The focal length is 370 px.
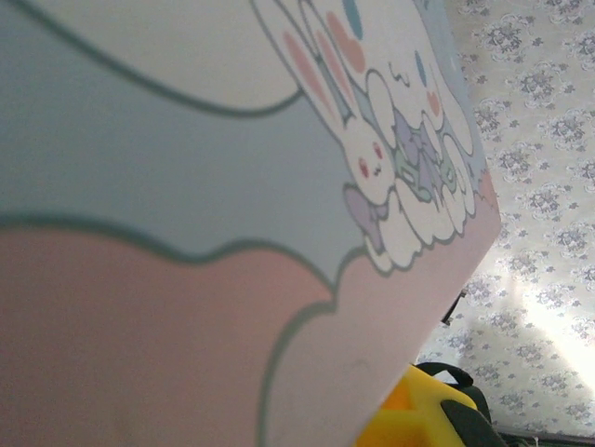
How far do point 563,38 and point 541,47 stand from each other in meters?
0.030

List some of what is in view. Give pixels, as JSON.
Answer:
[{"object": "tin", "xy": [187, 186]}]

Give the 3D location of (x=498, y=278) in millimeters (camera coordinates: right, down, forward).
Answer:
(350, 98, 645)

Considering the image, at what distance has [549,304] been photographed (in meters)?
0.652

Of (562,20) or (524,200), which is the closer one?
(562,20)

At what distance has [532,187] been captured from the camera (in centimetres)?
59.1

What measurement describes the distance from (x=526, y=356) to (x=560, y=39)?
1.798 feet

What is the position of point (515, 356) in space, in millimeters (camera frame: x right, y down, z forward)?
(409, 253, 692)

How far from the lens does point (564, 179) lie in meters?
0.582

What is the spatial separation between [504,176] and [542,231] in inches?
4.76

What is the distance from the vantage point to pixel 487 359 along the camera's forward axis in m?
0.700

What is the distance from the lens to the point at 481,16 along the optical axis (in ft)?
1.709

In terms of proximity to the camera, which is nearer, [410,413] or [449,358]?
[410,413]

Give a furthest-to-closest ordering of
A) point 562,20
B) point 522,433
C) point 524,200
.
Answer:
point 522,433 > point 524,200 > point 562,20

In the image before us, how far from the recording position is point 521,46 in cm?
52.9

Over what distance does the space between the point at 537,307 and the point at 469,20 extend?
1.648 ft

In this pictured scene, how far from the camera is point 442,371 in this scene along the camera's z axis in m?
0.284

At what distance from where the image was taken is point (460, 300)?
66.5 centimetres
